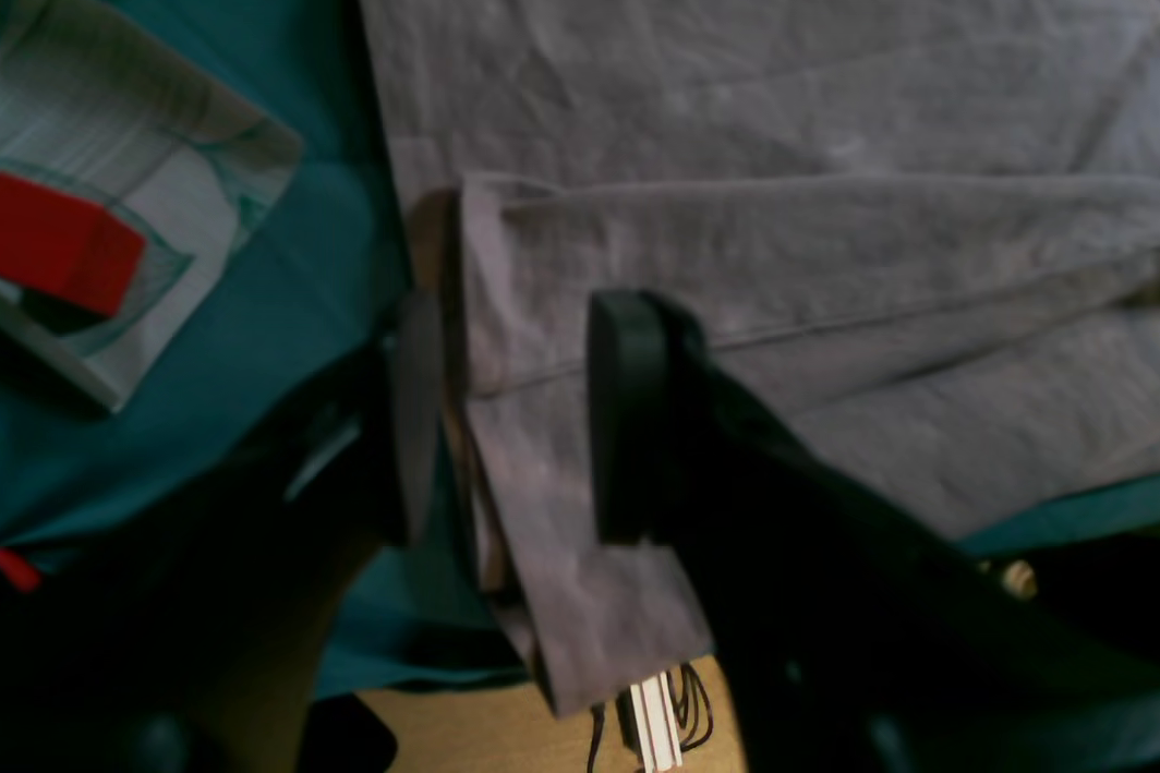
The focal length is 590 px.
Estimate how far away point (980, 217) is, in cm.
23.2
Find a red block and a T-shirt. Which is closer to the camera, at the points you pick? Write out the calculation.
Red block: at (55, 244), depth ≈ 17.2 cm
T-shirt: at (806, 153), depth ≈ 22.8 cm
Compare the depths: 17.2 < 22.8
Answer: red block
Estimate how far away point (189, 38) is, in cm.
20.8
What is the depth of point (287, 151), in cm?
20.8
